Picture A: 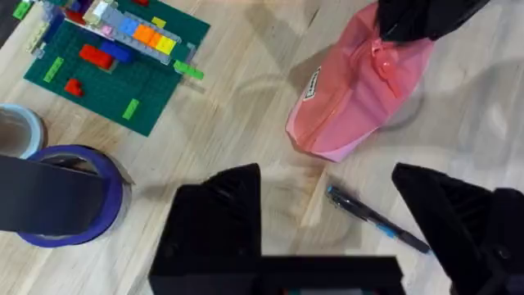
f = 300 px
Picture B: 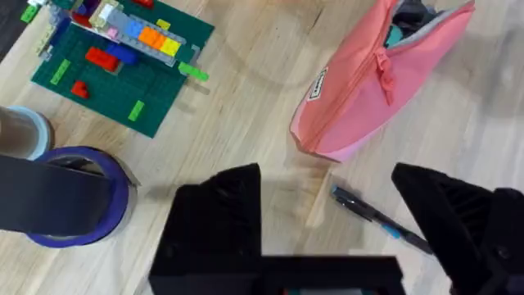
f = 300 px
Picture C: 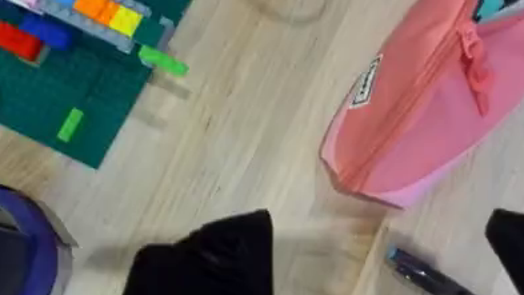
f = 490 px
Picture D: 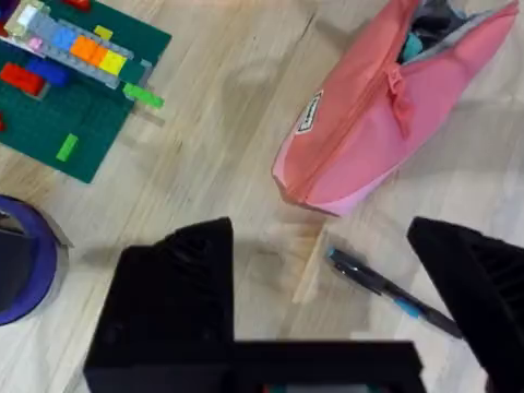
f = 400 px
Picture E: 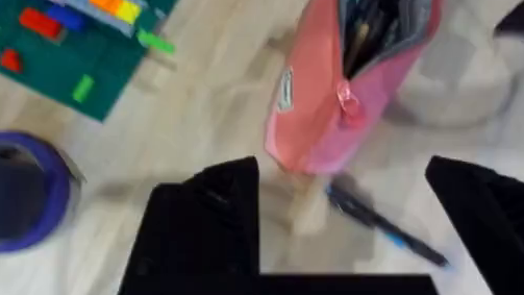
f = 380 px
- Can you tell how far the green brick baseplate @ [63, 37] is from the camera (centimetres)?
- 35.4 cm, roughly.
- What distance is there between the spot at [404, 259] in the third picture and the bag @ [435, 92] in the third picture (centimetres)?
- Approximately 11.9 cm.
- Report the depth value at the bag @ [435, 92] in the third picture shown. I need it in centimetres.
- Around 28.7 cm.
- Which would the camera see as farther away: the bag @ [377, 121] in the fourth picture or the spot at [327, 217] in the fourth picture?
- I think the spot at [327, 217] in the fourth picture.
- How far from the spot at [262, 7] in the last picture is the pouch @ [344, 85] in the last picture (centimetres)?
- ~16.6 cm
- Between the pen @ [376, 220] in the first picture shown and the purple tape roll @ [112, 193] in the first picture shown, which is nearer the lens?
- The purple tape roll is closer.
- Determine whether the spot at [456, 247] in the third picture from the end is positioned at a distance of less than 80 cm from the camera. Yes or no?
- Yes.
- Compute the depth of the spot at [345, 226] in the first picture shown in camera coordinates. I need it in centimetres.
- About 34.2 cm from the camera.
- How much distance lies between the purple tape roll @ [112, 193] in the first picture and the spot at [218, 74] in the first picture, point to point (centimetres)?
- Best guess: 18.1 cm.
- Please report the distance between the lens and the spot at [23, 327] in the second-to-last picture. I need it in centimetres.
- Maybe 30.8 cm.
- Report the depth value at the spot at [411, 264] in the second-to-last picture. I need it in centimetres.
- I'd say 36.1 cm.
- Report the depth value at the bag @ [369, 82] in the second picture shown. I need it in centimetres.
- 28.6 cm.
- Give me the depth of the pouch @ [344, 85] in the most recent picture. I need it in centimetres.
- It's about 27.2 cm away.
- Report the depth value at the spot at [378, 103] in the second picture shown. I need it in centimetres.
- The camera is 30.7 cm from the spot at [378, 103] in the second picture shown.
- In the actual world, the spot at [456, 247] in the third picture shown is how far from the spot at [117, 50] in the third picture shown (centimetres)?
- approx 28.8 cm
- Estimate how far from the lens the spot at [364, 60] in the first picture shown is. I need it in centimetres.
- Around 29.2 cm.
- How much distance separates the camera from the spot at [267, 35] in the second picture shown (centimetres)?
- I'd estimate 38.1 cm.
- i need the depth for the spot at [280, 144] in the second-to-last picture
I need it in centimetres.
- Roughly 36.7 cm from the viewpoint.
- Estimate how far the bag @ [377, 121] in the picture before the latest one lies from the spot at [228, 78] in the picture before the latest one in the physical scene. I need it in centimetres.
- roughly 15.0 cm
